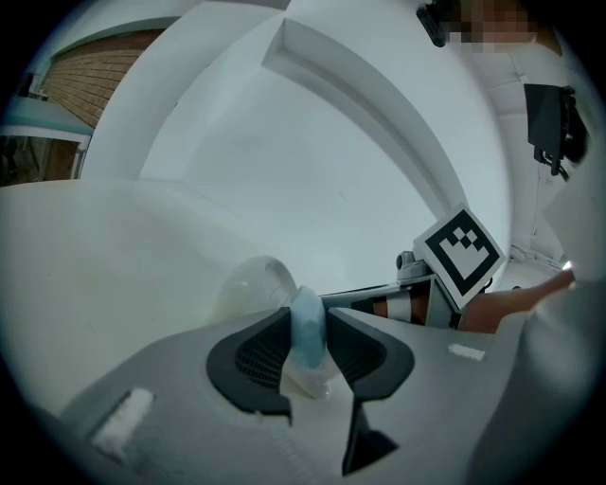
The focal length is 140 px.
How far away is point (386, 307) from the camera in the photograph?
0.11m

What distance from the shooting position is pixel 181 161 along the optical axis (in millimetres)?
348

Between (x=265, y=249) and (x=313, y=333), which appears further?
(x=265, y=249)

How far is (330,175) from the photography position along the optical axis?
511mm

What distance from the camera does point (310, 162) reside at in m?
0.48

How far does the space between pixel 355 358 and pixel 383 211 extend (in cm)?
65.8

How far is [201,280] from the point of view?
0.38m

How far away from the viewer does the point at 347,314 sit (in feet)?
0.31

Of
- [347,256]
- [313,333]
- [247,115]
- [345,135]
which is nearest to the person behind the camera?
[313,333]

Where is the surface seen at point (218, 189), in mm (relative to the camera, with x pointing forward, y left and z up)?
(444, 303, 178)

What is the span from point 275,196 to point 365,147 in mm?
423

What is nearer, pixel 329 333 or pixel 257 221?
pixel 329 333

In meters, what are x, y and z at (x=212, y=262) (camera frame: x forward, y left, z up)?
(0.400, 0.287, -0.070)

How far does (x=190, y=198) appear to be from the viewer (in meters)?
0.38

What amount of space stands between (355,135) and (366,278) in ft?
2.15

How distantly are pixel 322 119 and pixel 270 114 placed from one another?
0.631ft

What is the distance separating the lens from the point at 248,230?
1.633ft

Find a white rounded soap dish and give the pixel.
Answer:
(251,285)
